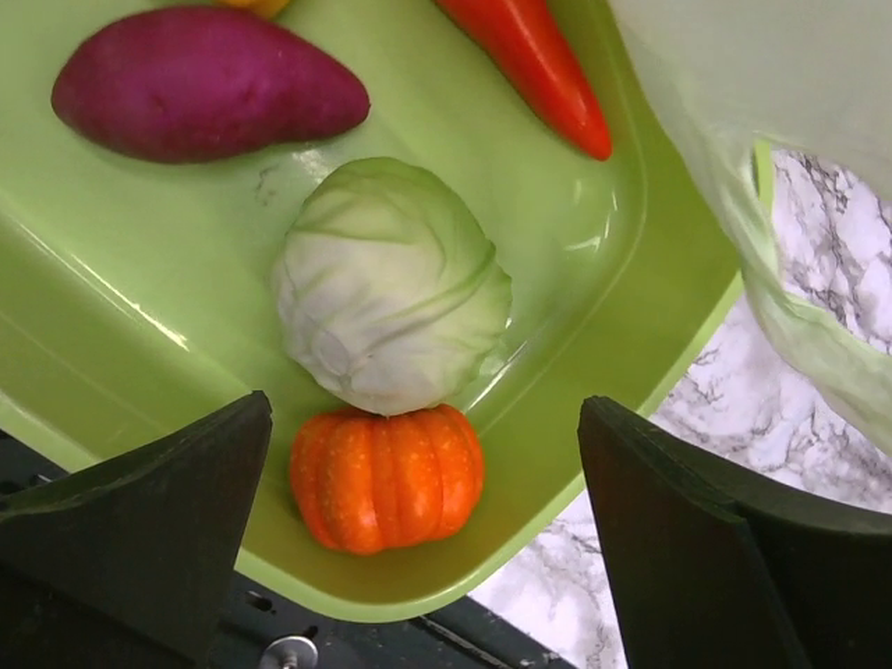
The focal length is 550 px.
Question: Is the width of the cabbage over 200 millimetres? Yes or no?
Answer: no

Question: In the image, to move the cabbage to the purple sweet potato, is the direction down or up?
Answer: up

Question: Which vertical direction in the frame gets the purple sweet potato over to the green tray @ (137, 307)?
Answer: down

